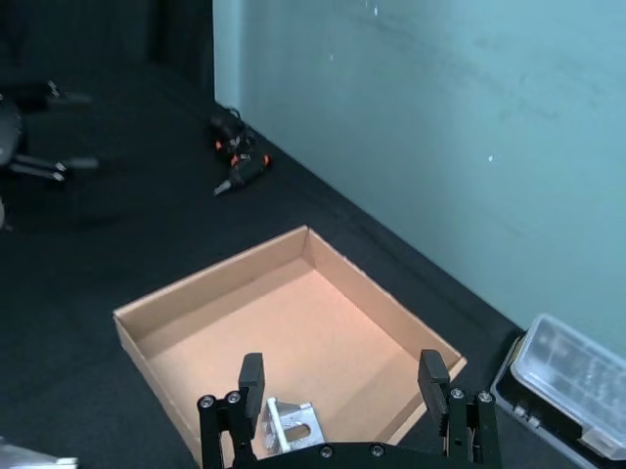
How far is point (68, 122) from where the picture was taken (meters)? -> 0.536 meters
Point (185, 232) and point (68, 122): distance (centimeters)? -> 27.9 centimeters
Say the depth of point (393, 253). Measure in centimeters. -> 46.5 centimeters
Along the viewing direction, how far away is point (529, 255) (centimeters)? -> 65.0 centimeters
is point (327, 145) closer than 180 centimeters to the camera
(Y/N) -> Y
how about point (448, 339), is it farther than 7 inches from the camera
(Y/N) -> Y
